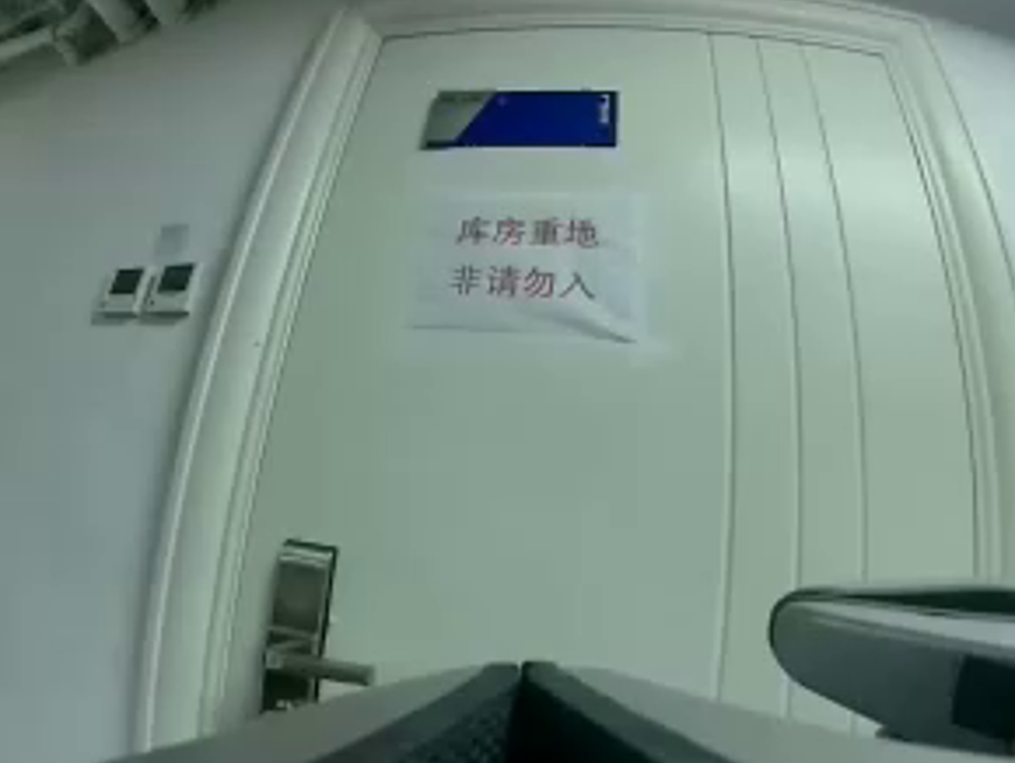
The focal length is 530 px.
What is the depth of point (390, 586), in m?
0.565
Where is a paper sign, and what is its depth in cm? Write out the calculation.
Position in the image: (533, 264)
Endpoints: (419, 263), (643, 270)
Apparent size = sqrt((643 - 419)^2 + (270 - 263)^2) = 224 px
True size: about 28.6 cm
Distance = focal length * true size / apparent size = 530 * 28.6 / 224 = 67.7 cm
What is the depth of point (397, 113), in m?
0.764
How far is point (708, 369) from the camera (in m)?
0.584
